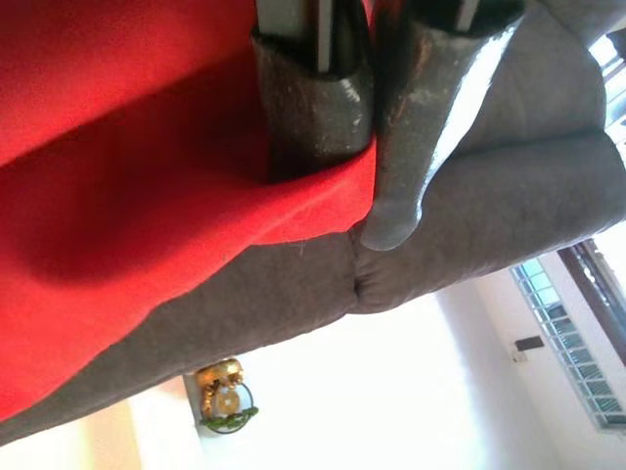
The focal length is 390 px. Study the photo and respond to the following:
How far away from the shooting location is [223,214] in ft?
0.192

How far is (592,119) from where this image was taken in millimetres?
835

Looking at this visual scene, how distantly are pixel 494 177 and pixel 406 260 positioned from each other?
238mm

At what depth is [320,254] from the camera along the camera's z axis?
0.581 metres

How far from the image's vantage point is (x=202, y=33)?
6.3cm

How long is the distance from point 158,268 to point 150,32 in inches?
1.49

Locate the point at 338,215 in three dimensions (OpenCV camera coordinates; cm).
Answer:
(0.4, -0.4, 7.3)

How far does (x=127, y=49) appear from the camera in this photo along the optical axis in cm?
6.1

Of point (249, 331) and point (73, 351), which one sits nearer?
point (73, 351)

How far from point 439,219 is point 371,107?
0.615m

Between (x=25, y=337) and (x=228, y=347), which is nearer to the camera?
(x=25, y=337)

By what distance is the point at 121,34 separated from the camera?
0.060 metres

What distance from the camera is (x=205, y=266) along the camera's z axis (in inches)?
2.41

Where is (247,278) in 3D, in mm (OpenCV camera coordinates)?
(-93, 53, 528)

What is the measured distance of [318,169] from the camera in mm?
61

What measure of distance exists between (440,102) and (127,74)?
1.99 inches

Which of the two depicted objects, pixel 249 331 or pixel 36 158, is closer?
pixel 36 158

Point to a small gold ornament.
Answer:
(226,397)
